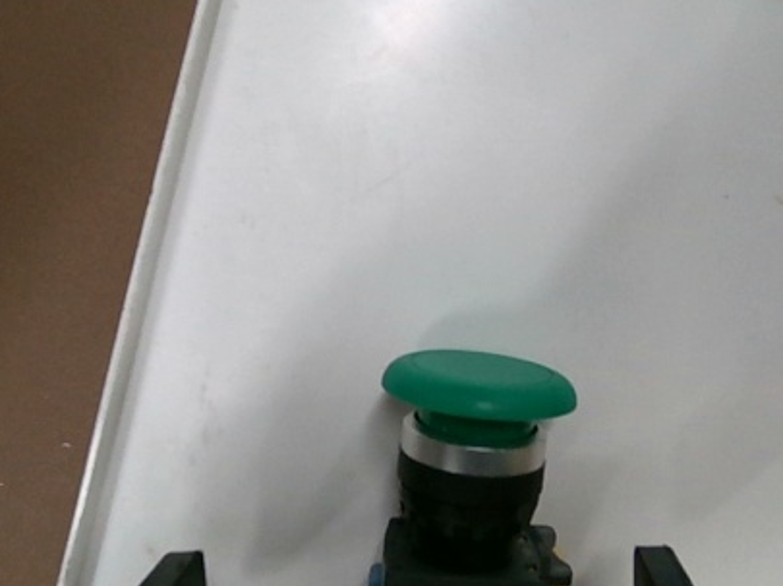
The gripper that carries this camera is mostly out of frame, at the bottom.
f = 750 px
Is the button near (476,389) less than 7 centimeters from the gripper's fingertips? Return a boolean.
True
